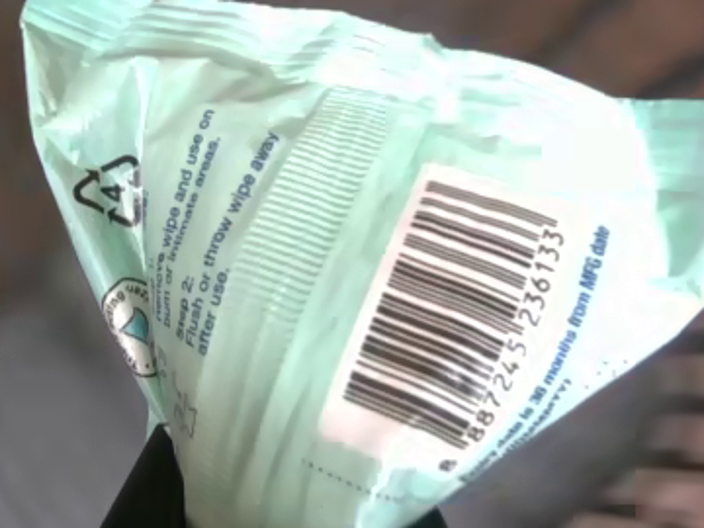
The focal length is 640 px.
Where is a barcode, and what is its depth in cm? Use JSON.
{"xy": [448, 321], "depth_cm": 6.5}
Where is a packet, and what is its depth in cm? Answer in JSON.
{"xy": [401, 233], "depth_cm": 7.1}
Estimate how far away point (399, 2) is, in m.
0.371
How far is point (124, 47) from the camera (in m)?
0.099
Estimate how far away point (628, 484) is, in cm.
32.4
